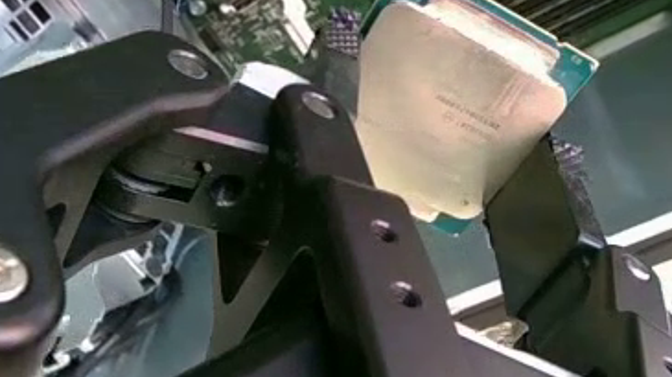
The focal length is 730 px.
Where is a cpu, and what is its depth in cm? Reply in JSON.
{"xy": [461, 102], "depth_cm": 14.4}
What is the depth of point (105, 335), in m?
0.35
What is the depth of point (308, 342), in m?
0.08
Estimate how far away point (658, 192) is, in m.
0.26
